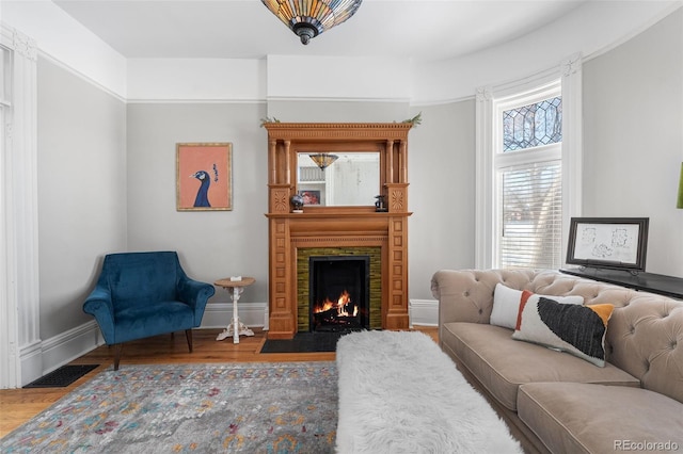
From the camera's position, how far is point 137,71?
355 centimetres

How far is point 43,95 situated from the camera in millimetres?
2559

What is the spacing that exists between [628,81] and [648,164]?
0.67 metres

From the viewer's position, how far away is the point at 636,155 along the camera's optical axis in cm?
237

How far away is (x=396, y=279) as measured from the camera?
3.41 metres

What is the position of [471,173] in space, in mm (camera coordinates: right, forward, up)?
(1462, 3564, 608)

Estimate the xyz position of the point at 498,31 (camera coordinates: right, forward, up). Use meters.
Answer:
(1.54, 3.10, 1.92)

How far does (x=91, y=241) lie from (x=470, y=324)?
3.47 meters

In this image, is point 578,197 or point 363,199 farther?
point 363,199

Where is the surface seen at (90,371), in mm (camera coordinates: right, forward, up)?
(-2081, 2617, -1197)

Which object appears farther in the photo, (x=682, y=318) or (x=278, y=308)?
(x=278, y=308)

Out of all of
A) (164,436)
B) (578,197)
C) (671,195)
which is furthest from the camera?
(578,197)

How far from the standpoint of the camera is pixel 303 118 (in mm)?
3537

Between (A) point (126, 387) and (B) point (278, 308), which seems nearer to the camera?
(A) point (126, 387)

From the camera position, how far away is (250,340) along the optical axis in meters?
3.28

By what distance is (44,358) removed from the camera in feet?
8.36

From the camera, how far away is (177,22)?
295cm

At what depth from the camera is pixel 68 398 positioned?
218cm

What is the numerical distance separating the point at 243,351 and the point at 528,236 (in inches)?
121

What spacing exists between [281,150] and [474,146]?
7.07 ft

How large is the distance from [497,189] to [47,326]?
440cm

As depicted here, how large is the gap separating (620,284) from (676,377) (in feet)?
2.74

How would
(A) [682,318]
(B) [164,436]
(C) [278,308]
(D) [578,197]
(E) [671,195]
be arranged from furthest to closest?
(C) [278,308], (D) [578,197], (E) [671,195], (B) [164,436], (A) [682,318]
